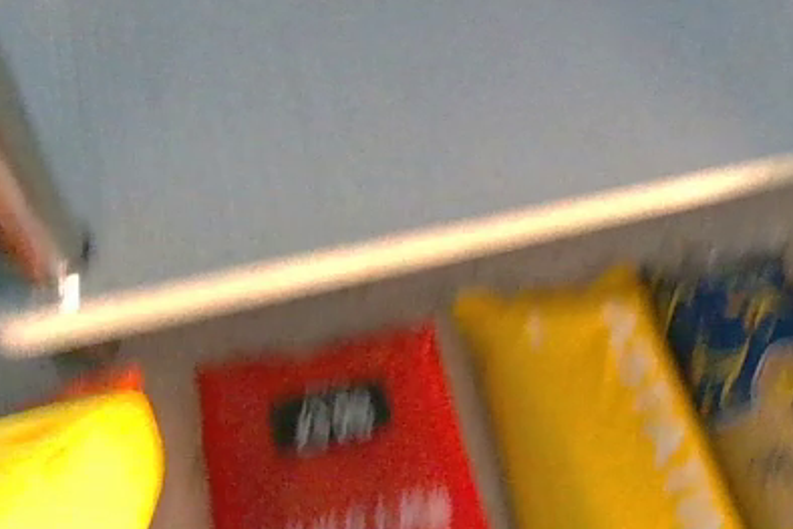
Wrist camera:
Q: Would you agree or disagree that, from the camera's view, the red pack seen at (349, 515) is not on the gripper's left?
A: Disagree
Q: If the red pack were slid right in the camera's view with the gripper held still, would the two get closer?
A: Yes
